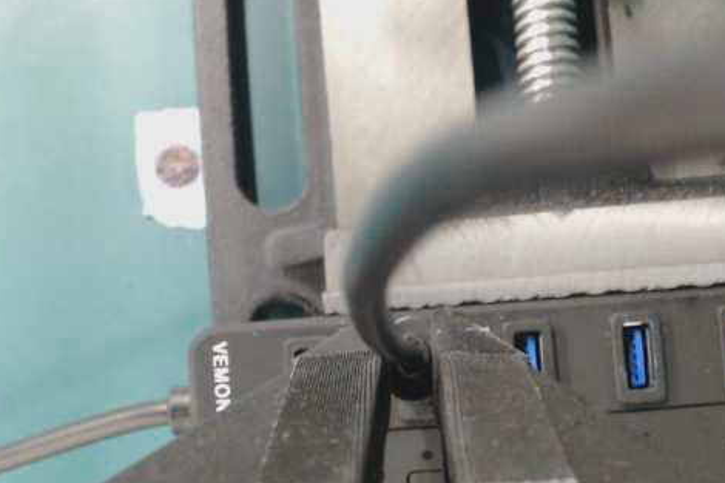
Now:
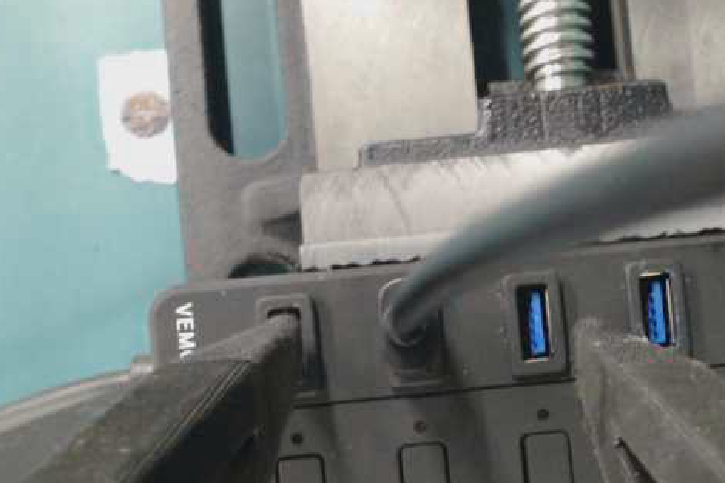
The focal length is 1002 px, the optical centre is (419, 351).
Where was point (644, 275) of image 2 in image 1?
[626, 324]
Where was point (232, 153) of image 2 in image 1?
[256, 203]
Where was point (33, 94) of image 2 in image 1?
[75, 146]
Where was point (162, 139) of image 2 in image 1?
[193, 189]
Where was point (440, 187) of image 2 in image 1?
[448, 243]
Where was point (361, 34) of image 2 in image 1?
[378, 103]
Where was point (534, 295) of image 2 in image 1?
[530, 341]
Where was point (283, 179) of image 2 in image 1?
[303, 229]
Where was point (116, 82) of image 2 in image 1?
[151, 136]
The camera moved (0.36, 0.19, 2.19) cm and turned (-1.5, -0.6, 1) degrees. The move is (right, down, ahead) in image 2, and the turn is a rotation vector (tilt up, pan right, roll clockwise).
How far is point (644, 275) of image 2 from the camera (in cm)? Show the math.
Same point in image 1: (626, 324)
Lens distortion: small
Corrected for the turn = (626, 324) rotated by (1.5, 0.6, -1) degrees = (636, 294)
Disparity in y = 294 - 275 = 19 px
Pixels from centre = 294 - 351 = -57 px
Depth = (focal length · move down - pixels from centre · move ahead) / disparity = (1002 · 0.19 - (-57) · 2.19) / 19 = (190.38 - (-124.83)) / 19 = 315.21 / 19 = 16.6 cm
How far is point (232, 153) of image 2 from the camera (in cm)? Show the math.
Same point in image 1: (256, 203)
Lens distortion: small
Corrected for the turn = (256, 203) rotated by (1.5, 0.6, -1) degrees = (263, 179)
Disparity in x = 263 - 232 = 31 px
Pixels from centre = 263 - 419 = -156 px
Depth = (focal length · move right - pixels from centre · move ahead) / disparity = (1002 · 0.36 - (-156) · 2.19) / 31 = (360.72 - (-341.64)) / 31 = 702.36 / 31 = 22.7 cm
